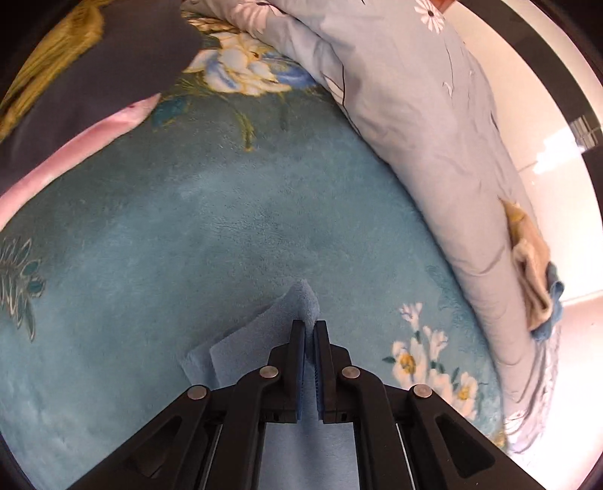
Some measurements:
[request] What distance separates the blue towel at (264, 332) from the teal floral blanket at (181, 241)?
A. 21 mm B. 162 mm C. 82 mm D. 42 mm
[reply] C
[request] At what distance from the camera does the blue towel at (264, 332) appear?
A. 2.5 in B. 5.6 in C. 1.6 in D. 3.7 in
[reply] B
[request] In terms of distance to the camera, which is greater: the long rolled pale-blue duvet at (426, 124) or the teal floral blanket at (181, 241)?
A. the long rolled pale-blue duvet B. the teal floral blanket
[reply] A
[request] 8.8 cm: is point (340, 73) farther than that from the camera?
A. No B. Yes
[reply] B
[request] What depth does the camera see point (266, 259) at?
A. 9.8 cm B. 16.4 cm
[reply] B
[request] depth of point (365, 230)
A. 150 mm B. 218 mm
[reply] B
